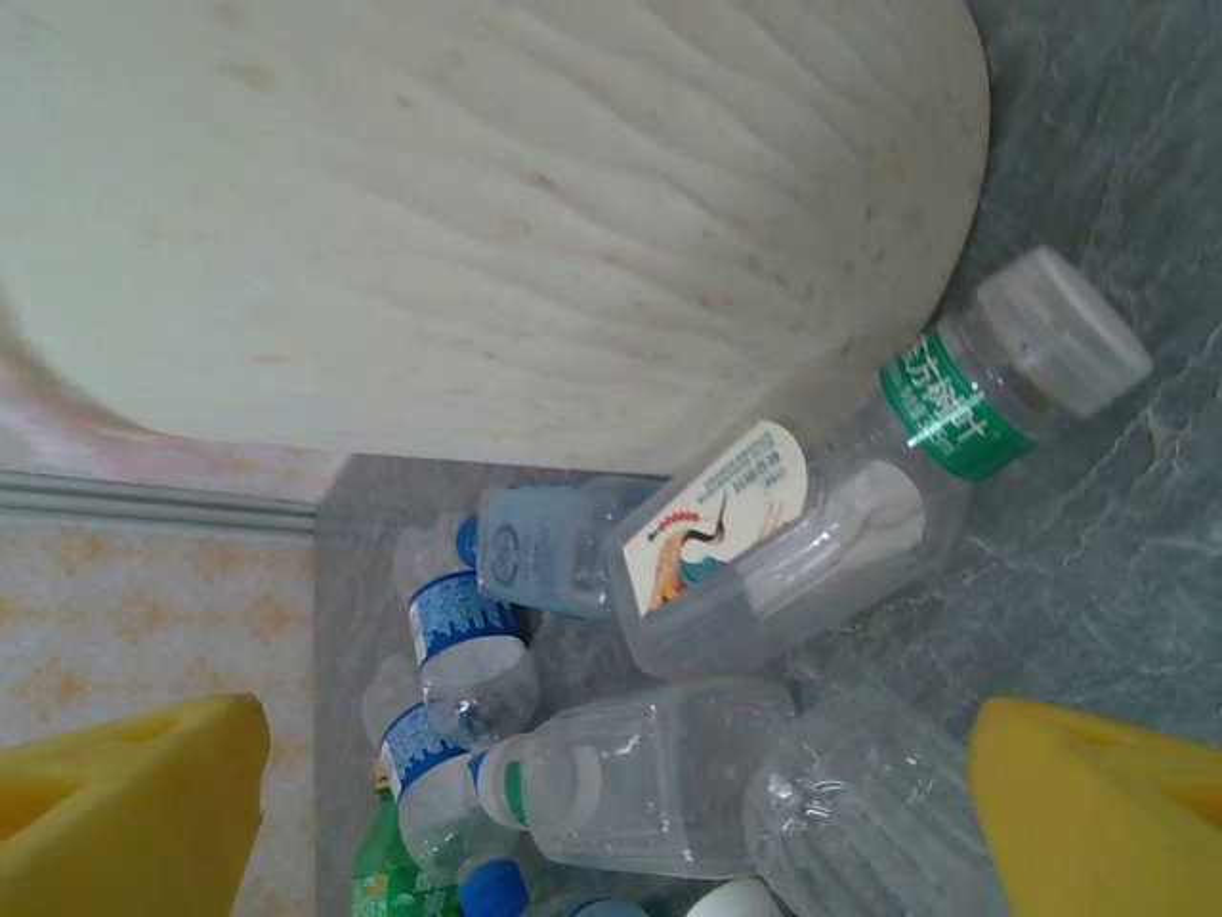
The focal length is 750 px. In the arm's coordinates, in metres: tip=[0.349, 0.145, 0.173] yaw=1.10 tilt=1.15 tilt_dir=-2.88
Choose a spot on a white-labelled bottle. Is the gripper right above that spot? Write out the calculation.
White-labelled bottle: pixel (778, 535)
Spot straight below the gripper: (1155, 702)
Offset right in the picture ≈ -0.060 m
Offset up in the picture ≈ 0.043 m
Picture right, in the arm's axes = (cos(yaw), sin(yaw)) = (cos(1.10), sin(1.10)) = (0.454, 0.891)
Picture up, in the arm's axes = (-sin(yaw), cos(yaw)) = (-0.891, 0.454)
Move = offset right * picture right + offset up * picture up = -0.060 * (0.454, 0.891) + 0.043 * (-0.891, 0.454) = (-0.066, -0.034) m
Target = tip + move = (0.349, 0.145) + (-0.066, -0.034) = (0.283, 0.111) m
Length of the move = sqrt((-0.066)^2 + (-0.034)^2) = 0.074 m
Lined up (within 0.02 m)? 0.074 >= 0.02, so no
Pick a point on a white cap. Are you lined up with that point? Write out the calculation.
White cap: pixel (1058, 329)
Spot straight below the gripper: (1155, 702)
Offset right in the picture ≈ 0.012 m (as if seen from straight overhead; perspective puts the point's pixel left of the landing spot)
Offset up in the picture ≈ 0.079 m
Picture right, in the arm's axes = (cos(yaw), sin(yaw)) = (cos(1.10), sin(1.10)) = (0.454, 0.891)
Picture up, in the arm's axes = (-sin(yaw), cos(yaw)) = (-0.891, 0.454)
Move = offset right * picture right + offset up * picture up = 0.012 * (0.454, 0.891) + 0.079 * (-0.891, 0.454) = (-0.065, 0.047) m
Target = tip + move = (0.349, 0.145) + (-0.065, 0.047) = (0.284, 0.192) m
Length of the move = sqrt((-0.065)^2 + 0.047^2) = 0.080 m
Lined up (within 0.02 m)? 0.080 >= 0.02, so no
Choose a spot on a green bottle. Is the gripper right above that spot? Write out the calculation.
Green bottle: pixel (392, 887)
Spot straight below the gripper: (1155, 702)
Offset right in the picture ≈ -0.365 m
Offset up in the picture ≈ -0.106 m
Picture right, in the arm's axes = (cos(yaw), sin(yaw)) = (cos(1.10), sin(1.10)) = (0.454, 0.891)
Picture up, in the arm's axes = (-sin(yaw), cos(yaw)) = (-0.891, 0.454)
Move = offset right * picture right + offset up * picture up = -0.365 * (0.454, 0.891) + (-0.106) * (-0.891, 0.454) = (-0.071, -0.373) m
Target = tip + move = (0.349, 0.145) + (-0.071, -0.373) = (0.278, -0.228) m
Length of the move = sqrt((-0.071)^2 + (-0.373)^2) = 0.380 m
Lined up (within 0.02 m)? 0.380 >= 0.02, so no
